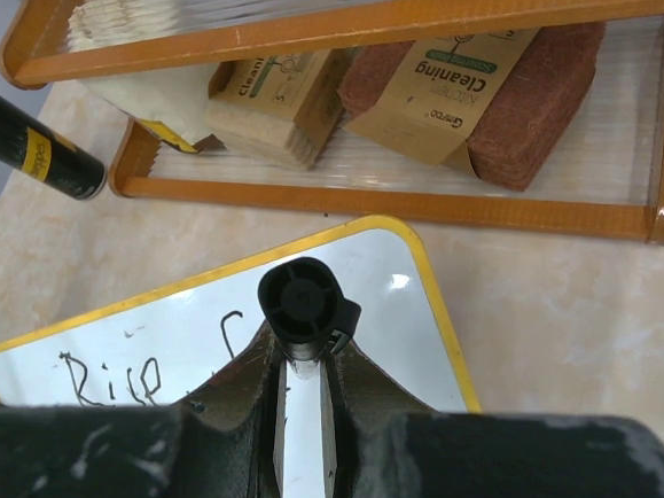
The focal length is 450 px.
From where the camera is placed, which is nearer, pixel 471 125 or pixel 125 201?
pixel 471 125

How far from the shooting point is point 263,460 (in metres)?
0.077

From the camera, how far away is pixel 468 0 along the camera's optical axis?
0.678 feet

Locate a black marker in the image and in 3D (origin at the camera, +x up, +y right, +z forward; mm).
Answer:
(296, 302), at (-11, -7, 92)

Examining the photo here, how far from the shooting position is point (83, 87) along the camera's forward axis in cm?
63.4

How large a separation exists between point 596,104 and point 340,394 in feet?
1.085

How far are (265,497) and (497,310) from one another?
258 millimetres

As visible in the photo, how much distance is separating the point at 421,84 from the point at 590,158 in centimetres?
12.8

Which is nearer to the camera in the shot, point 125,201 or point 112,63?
point 112,63

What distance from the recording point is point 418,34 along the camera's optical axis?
21.9 cm

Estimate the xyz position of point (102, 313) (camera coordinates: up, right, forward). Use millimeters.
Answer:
(-36, -128, 245)

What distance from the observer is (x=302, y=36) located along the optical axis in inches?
9.62

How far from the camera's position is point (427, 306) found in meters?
0.199

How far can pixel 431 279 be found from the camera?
197mm

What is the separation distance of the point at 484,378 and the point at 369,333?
13.0 cm

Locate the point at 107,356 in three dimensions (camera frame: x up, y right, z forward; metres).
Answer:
(-0.062, -0.131, 0.254)

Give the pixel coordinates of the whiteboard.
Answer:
[405,313]

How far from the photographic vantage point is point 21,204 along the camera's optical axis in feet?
1.965

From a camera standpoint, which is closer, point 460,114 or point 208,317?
point 208,317
